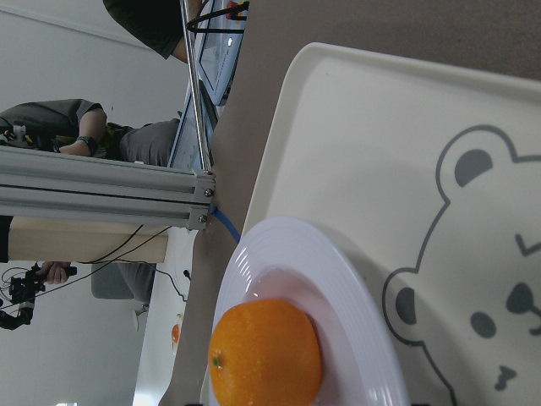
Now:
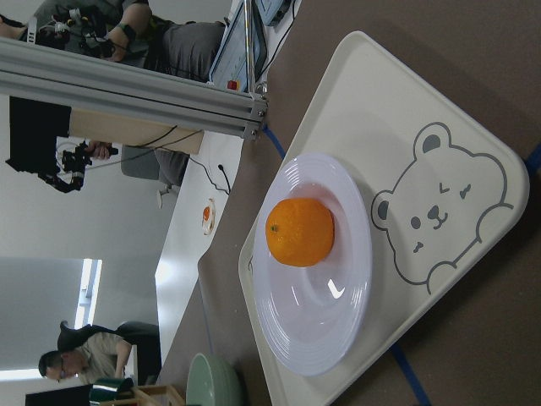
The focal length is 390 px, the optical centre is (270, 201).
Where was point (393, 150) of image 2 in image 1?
[400, 195]
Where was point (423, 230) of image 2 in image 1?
[505, 340]
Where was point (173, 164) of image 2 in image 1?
[139, 278]
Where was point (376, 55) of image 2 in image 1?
[341, 68]
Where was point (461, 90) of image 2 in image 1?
[508, 58]
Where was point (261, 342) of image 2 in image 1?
out of view
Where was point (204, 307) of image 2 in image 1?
out of view
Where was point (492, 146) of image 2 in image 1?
out of view
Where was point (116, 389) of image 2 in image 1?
out of view
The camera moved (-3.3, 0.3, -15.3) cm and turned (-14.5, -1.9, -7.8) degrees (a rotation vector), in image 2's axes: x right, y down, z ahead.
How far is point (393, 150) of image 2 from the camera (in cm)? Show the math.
Match in image 1: (400, 195)
Lens distortion: small
With the camera's turn undone = (400, 195) rotated by (14.5, 1.9, 7.8) degrees = (425, 113)
Shift in y = 113 - 150 = -37 px
Pixels from centre = 113 - 201 = -88 px
Depth = (focal length × move down - pixels from centre × move ahead) / shift = (390 × 0.3 - (-88) × (-15.3)) / (-37) = (117 - 1346.4) / (-37) = -1229.4 / (-37) = 33.2 cm
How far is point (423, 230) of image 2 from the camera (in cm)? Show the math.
Match in image 1: (505, 340)
Lens distortion: small
With the camera's turn undone = (505, 340) rotated by (14.5, 1.9, 7.8) degrees = (493, 267)
Shift in x = 493 - 423 = 70 px
Pixels from centre = 493 - 270 = 223 px
Depth = (focal length × move right - pixels from centre × move ahead) / shift = (390 × (-3.3) - 223 × (-15.3)) / 70 = (-1287 - (-3411.9)) / 70 = 2124.9 / 70 = 30.4 cm
